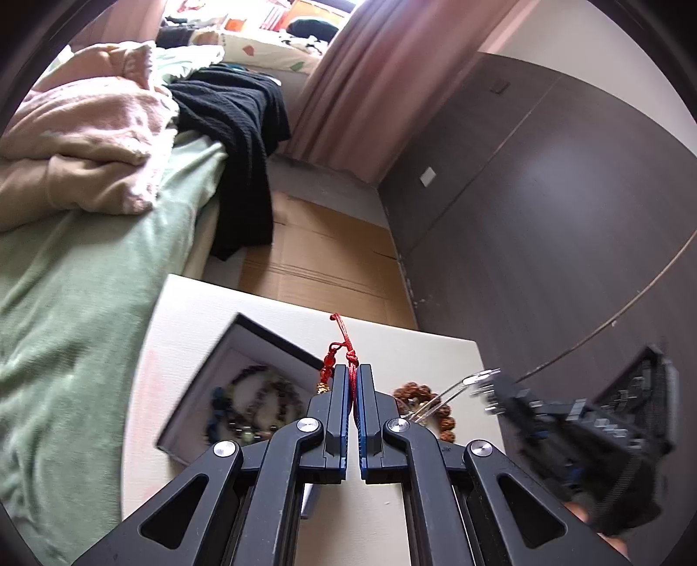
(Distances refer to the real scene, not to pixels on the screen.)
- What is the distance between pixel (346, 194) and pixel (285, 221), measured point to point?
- The segment joining pixel (346, 194) and pixel (285, 221) has a length of 51.4 cm.
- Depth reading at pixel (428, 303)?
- In camera coordinates, pixel (428, 303) has a depth of 101.9 cm.
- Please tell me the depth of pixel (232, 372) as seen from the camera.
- Pixel (232, 372) has a depth from the camera of 20.8 cm.
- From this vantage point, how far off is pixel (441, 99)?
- Pixel (441, 99) sits 107.0 cm from the camera.
